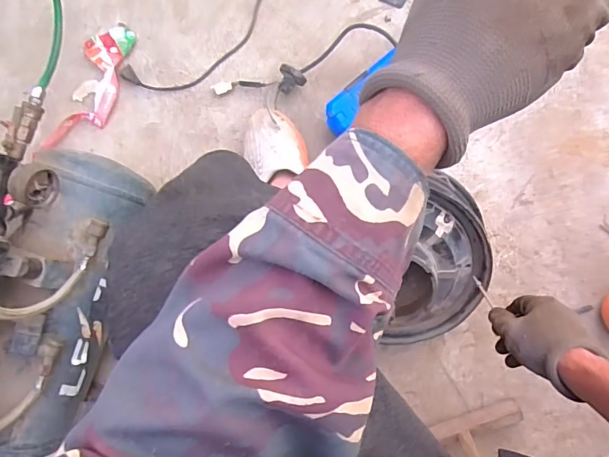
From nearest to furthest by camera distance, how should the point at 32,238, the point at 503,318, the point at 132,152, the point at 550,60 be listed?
the point at 550,60
the point at 503,318
the point at 32,238
the point at 132,152

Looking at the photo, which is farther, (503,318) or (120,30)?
(120,30)

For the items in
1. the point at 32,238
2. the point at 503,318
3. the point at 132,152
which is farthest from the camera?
the point at 132,152

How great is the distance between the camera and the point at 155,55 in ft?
2.942

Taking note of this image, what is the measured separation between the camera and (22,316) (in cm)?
59.1

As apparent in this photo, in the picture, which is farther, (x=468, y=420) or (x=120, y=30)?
(x=120, y=30)

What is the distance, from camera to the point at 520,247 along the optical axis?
0.699 m

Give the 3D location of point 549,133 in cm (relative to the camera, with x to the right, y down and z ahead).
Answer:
(39.8, -15.2, 71.3)

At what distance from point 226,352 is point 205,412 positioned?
2.8 cm

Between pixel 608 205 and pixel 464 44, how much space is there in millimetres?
637

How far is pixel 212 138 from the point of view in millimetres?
847

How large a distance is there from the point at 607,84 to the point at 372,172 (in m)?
0.717

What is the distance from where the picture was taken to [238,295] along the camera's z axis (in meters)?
0.220

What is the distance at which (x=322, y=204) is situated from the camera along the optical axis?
0.688ft

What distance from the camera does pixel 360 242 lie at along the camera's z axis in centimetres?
21.0

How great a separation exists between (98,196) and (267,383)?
54.3 cm

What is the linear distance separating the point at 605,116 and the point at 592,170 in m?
0.095

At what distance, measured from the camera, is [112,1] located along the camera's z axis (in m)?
0.929

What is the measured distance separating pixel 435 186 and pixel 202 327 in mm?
398

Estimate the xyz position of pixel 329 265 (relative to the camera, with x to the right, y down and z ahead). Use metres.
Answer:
(0.012, 0.018, 0.208)

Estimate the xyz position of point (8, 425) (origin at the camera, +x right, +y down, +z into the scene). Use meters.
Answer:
(-0.383, 0.260, 0.617)

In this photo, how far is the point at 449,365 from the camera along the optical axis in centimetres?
70.7

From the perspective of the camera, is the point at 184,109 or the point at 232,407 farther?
the point at 184,109
